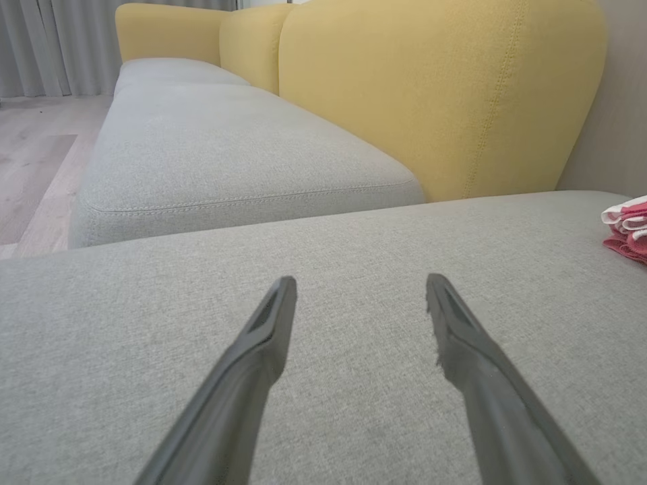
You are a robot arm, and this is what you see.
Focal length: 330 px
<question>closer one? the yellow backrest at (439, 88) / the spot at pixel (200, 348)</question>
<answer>Going with the spot at pixel (200, 348).</answer>
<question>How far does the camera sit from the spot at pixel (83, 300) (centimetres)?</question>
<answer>22.0 cm.</answer>
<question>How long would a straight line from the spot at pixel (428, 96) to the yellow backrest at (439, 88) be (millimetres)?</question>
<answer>Straight line: 30 mm.</answer>
